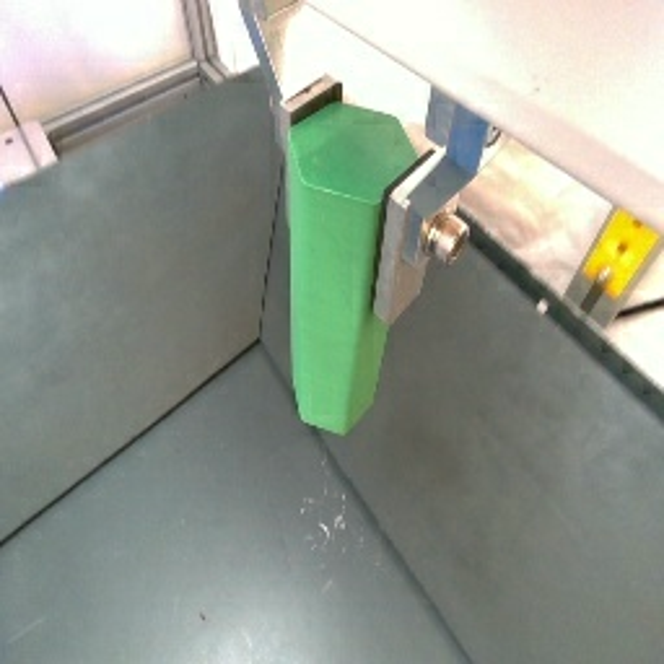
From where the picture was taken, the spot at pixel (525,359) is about 32 centimetres away.
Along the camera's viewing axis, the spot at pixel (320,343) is 16 centimetres out.
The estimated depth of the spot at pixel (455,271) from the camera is 35 centimetres.
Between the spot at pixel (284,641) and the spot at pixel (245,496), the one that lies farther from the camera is the spot at pixel (245,496).
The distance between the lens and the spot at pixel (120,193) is 39 centimetres.
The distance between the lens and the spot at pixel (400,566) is 37 centimetres.
